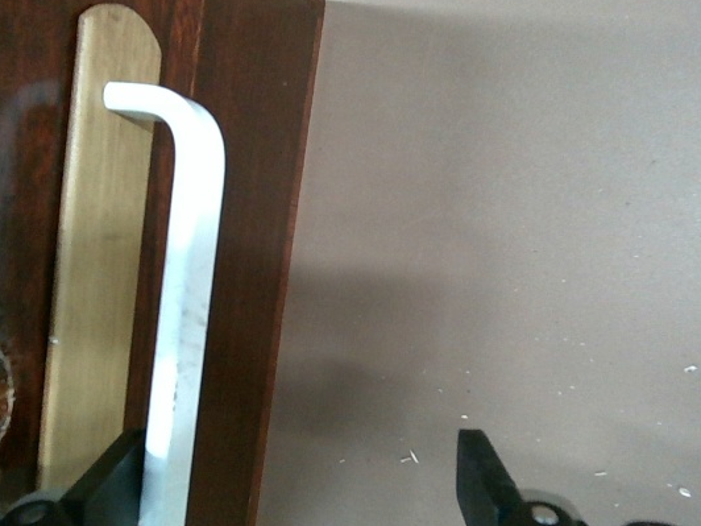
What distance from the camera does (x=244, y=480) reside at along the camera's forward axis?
10.77 inches

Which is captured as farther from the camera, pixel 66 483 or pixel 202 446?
pixel 202 446

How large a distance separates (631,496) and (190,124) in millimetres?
240

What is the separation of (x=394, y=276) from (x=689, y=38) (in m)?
0.166

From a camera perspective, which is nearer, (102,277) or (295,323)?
(102,277)

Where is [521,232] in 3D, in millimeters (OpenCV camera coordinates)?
(81, -14, 245)

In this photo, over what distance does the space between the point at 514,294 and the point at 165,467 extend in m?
0.176

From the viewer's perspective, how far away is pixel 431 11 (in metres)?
0.258

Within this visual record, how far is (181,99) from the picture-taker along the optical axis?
13.0 centimetres

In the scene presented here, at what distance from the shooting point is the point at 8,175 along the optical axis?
121 mm

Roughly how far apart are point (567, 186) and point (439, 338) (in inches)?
3.72

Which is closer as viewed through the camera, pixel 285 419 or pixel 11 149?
pixel 11 149

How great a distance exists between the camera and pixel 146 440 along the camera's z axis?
0.133 m

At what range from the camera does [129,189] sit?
15.2cm

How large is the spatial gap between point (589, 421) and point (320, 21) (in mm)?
244

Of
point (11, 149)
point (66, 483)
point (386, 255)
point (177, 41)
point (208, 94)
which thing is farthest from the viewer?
point (386, 255)

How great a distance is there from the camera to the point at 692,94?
22.0cm

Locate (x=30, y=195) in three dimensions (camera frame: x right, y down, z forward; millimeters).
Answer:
(-81, -17, 126)

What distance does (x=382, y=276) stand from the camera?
269mm

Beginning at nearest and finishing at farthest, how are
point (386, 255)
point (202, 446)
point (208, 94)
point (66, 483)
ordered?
1. point (66, 483)
2. point (208, 94)
3. point (202, 446)
4. point (386, 255)

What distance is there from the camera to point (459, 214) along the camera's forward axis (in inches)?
10.05

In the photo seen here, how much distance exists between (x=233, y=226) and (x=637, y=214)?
178 mm

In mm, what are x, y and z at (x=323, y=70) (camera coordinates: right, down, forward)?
(-15, -106, 279)
